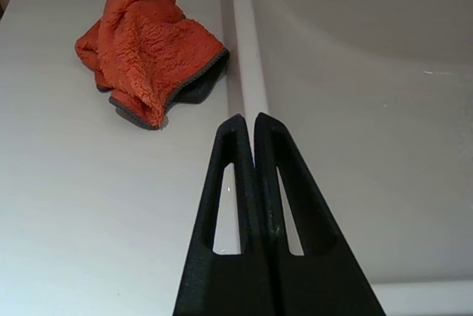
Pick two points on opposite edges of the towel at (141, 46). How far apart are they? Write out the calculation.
Actual span ≈ 10.2 cm
Edge pixels: (104, 5), (192, 103)
Span in the image = √((192 - 104)² + (103 - 5)²) = 132 px
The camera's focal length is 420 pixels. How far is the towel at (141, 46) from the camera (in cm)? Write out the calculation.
Depth = focal length · actual span / span in the image = 420 · 10.2 / 132 = 32.5 cm
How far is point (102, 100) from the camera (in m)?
0.351
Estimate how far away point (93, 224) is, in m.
0.281
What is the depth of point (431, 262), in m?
0.317
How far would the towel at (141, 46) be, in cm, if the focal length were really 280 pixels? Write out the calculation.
Depth = focal length · actual span / span in the image = 280 · 10.2 / 132 = 21.6 cm
